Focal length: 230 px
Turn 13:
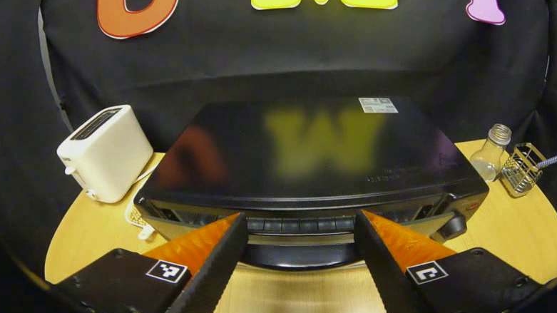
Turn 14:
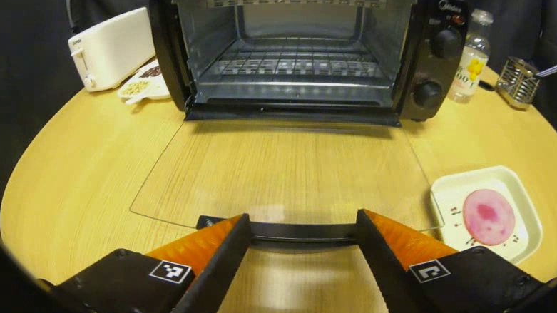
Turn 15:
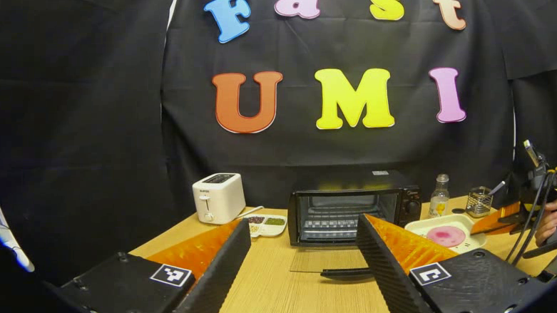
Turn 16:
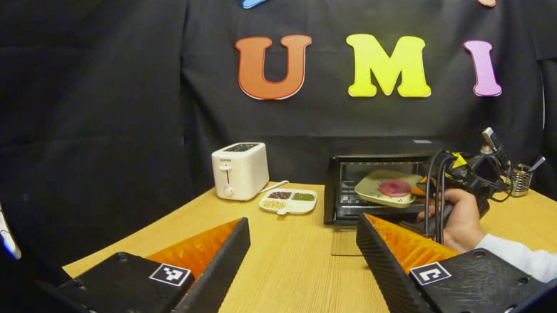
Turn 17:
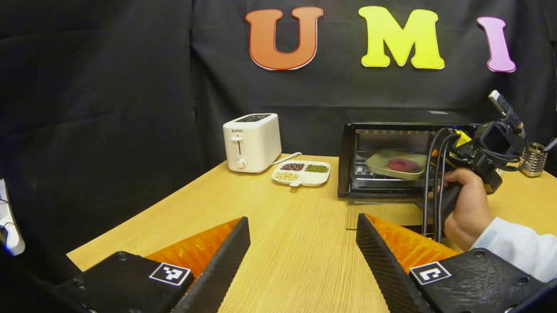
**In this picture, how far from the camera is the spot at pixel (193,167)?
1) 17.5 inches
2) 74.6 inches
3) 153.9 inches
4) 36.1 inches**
4) 36.1 inches

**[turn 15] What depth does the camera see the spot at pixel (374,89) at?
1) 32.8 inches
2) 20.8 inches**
1) 32.8 inches

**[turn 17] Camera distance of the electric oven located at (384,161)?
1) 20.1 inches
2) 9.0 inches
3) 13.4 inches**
1) 20.1 inches

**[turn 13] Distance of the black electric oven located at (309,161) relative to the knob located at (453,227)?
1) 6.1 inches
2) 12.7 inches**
1) 6.1 inches

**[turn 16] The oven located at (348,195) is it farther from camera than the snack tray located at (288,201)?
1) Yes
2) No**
2) No

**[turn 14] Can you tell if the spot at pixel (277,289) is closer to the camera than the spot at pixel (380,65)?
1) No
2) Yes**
2) Yes

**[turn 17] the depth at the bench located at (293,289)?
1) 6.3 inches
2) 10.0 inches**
2) 10.0 inches

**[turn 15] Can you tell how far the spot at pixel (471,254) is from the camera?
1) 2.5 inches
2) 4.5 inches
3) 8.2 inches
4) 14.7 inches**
1) 2.5 inches

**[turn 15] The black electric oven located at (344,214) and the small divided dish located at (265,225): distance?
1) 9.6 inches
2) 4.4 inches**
1) 9.6 inches

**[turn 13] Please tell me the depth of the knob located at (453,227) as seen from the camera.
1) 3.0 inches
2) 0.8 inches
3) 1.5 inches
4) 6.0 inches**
4) 6.0 inches

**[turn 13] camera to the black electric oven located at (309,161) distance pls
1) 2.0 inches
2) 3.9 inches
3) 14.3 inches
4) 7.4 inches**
4) 7.4 inches

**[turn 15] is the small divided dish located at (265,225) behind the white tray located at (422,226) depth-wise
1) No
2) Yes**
2) Yes

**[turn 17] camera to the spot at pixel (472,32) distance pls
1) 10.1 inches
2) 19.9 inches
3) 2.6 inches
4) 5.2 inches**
2) 19.9 inches

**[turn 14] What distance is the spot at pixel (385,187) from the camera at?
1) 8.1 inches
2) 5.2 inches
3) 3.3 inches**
1) 8.1 inches

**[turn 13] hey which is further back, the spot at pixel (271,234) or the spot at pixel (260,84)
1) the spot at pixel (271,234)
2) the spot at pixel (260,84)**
2) the spot at pixel (260,84)

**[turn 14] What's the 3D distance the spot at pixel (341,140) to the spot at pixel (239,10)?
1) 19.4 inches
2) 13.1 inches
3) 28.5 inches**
2) 13.1 inches

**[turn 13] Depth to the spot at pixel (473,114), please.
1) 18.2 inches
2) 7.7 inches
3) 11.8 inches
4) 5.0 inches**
1) 18.2 inches

